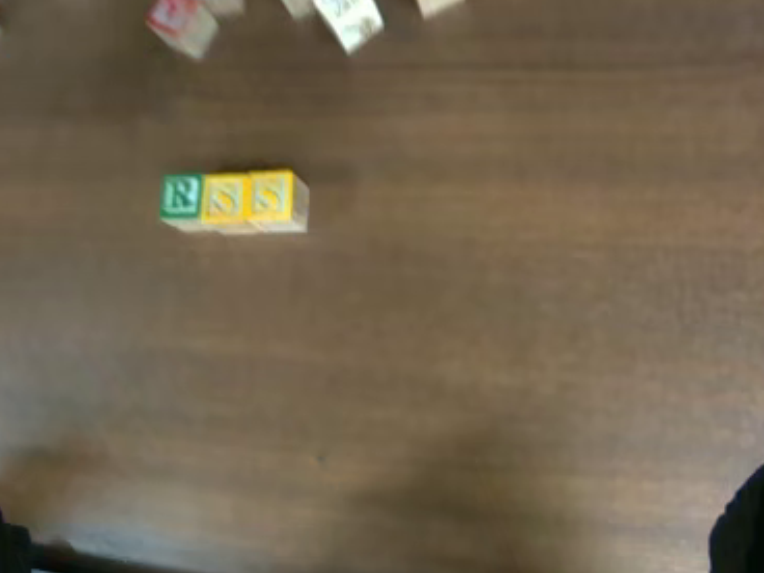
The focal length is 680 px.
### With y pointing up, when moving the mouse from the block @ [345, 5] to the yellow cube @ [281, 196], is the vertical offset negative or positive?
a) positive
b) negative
b)

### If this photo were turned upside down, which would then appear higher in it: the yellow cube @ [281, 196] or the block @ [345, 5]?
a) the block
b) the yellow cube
b)

